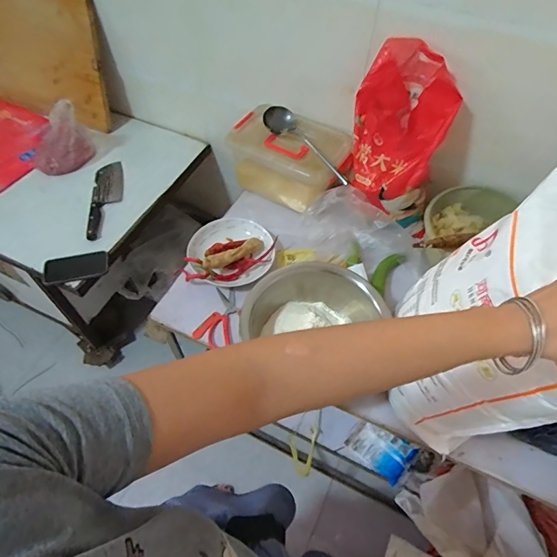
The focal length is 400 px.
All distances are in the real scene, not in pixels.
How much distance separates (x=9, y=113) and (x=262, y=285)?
4.030 ft

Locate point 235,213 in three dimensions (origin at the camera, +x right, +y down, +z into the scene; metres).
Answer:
(-0.114, -0.173, 1.072)

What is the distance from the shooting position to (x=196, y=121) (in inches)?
60.78

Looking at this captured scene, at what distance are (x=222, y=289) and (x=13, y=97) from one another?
48.20 inches

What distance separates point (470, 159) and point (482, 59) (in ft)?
0.683

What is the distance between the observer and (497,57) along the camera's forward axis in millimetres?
785

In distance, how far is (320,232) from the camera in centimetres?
92.4

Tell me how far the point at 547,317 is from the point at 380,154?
2.051 feet

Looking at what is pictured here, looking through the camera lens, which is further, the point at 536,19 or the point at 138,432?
the point at 536,19

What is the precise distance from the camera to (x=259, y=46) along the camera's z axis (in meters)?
1.374

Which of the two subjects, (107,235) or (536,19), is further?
(107,235)

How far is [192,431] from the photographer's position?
305 millimetres

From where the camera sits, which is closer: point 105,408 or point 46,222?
point 105,408

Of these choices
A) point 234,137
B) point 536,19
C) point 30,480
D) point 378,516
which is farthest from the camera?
point 378,516

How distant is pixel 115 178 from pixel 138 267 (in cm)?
32.0

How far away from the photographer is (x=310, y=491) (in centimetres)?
135.0

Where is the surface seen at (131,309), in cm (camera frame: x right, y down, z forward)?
(-74.1, 15.7, 202.3)

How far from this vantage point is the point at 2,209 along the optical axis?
1.173 m

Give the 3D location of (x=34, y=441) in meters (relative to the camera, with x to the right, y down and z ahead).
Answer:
(-0.132, 0.088, 0.216)

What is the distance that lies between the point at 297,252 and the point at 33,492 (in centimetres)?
79.2

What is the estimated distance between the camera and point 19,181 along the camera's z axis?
119.5 cm

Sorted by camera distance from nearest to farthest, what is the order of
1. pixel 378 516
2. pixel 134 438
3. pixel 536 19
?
pixel 134 438 < pixel 536 19 < pixel 378 516

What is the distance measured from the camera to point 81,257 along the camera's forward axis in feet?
3.325
